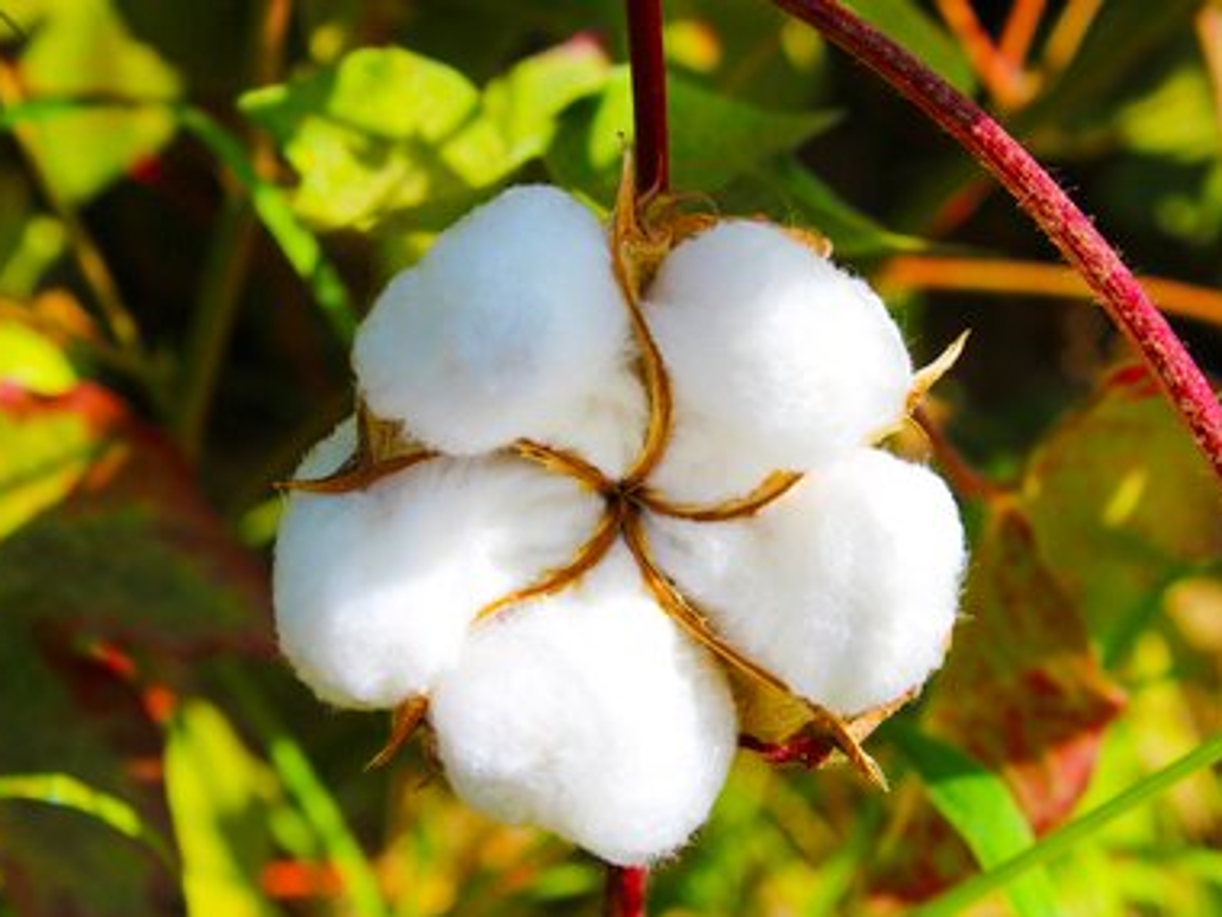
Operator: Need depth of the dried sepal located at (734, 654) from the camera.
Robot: Roughly 37.3 centimeters.
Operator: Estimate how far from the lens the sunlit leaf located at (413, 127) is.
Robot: It's 44.5 centimeters away.
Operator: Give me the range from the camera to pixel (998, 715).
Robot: The depth is 48.7 centimeters.
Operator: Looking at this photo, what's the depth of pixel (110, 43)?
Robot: Maybe 54.0 centimeters.
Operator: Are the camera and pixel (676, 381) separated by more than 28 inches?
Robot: No.
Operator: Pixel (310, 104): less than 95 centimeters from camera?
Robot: Yes.
